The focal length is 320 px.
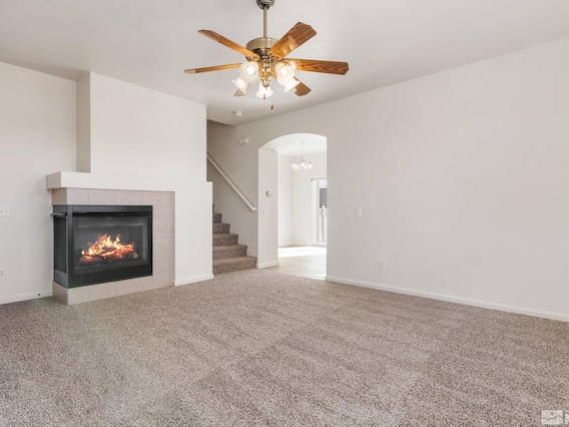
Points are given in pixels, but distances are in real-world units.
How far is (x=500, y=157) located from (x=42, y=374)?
4.46 metres

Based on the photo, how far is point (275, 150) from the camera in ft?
20.6

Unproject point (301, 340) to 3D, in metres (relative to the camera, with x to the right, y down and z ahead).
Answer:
(0.14, 1.05, 2.66)

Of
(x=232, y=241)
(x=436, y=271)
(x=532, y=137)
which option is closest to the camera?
(x=532, y=137)

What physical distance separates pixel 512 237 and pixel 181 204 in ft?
13.6

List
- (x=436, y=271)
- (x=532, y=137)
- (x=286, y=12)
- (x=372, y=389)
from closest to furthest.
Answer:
(x=372, y=389)
(x=286, y=12)
(x=532, y=137)
(x=436, y=271)

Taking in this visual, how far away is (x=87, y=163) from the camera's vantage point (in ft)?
13.0

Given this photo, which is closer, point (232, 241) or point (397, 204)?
point (397, 204)

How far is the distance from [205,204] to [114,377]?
3210 mm

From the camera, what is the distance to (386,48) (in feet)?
10.7

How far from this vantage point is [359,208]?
4.60m

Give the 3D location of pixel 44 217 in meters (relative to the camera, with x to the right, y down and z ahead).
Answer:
(-2.96, 0.04, 3.92)

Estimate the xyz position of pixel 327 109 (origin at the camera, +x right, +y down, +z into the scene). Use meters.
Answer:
(0.65, -1.59, 4.91)

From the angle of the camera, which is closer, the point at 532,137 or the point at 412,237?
the point at 532,137

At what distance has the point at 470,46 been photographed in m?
3.25

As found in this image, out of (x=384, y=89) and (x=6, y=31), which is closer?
(x=6, y=31)

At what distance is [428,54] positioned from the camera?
3.41 metres

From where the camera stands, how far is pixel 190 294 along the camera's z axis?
4114mm

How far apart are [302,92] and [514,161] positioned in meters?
2.41

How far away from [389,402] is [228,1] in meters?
2.98

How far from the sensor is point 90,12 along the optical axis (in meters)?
2.68

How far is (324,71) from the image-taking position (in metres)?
2.44

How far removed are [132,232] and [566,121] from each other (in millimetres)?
4989
